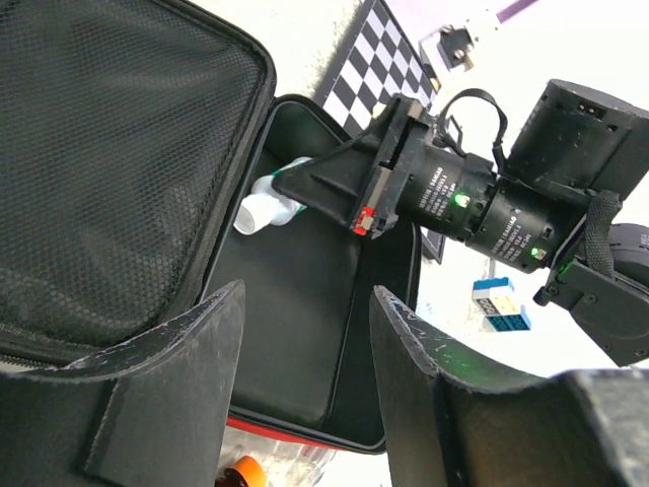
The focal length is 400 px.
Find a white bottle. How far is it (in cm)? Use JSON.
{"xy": [265, 207], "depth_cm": 33.3}
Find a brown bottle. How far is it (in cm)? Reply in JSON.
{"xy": [254, 471], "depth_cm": 29.8}
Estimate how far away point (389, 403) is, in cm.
10.5
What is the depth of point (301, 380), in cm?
37.9
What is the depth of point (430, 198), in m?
0.271
